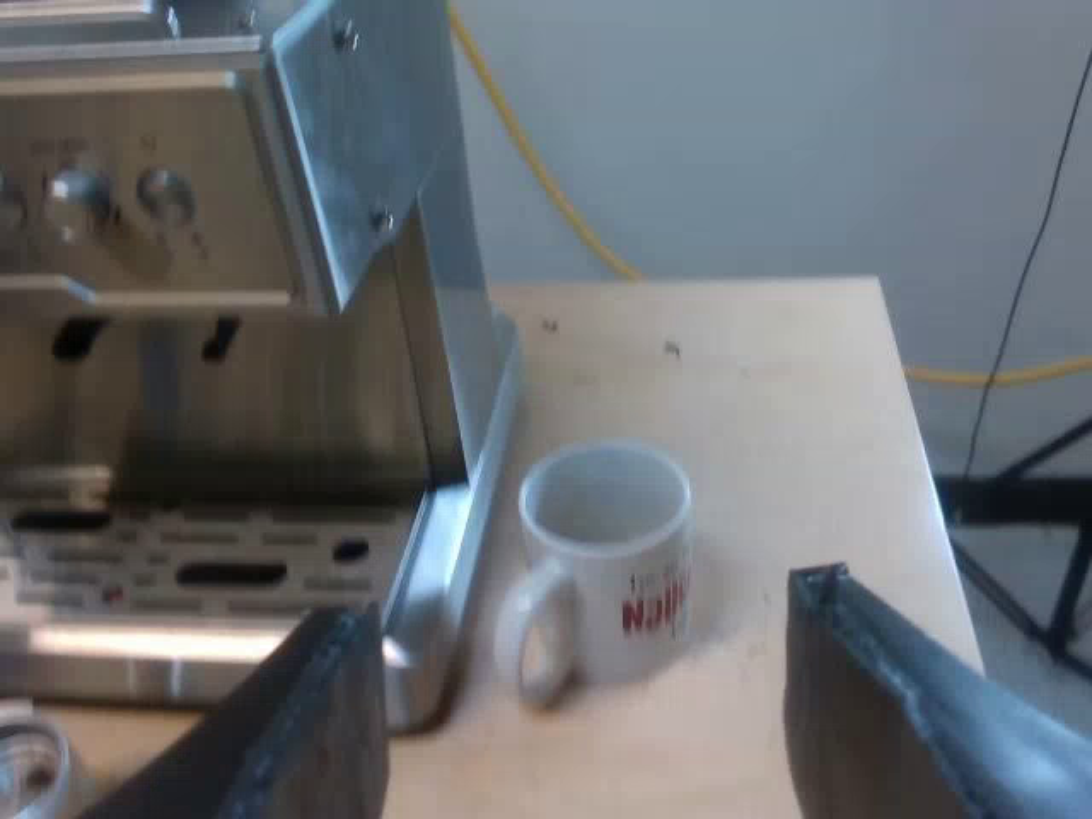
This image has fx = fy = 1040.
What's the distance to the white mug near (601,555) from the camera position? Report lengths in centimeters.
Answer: About 46 centimeters.
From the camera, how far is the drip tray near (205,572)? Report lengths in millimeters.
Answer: Roughly 525 millimeters from the viewpoint.
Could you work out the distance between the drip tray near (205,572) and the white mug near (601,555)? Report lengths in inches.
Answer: Approximately 8 inches.
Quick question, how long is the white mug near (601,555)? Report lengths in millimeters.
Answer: It's about 118 millimeters long.
